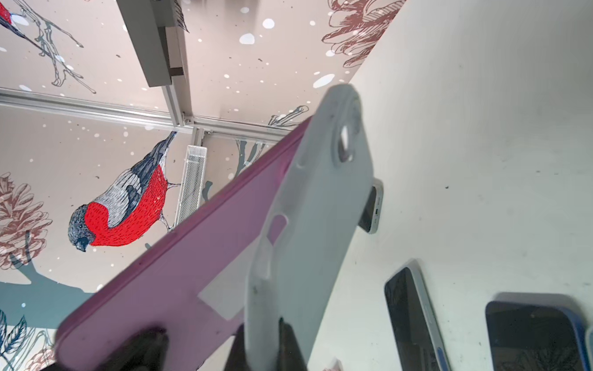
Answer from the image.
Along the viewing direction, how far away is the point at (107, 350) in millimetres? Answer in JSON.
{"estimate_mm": 117}

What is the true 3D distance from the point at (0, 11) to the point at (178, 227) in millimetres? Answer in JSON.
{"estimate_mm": 756}

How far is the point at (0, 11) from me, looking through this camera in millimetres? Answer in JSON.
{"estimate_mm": 518}

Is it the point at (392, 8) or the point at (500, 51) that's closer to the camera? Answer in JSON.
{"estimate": "point at (500, 51)"}

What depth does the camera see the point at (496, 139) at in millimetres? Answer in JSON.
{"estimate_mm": 298}

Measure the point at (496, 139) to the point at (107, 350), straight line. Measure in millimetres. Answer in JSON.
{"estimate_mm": 334}

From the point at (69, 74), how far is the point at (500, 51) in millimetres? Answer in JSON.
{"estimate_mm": 882}

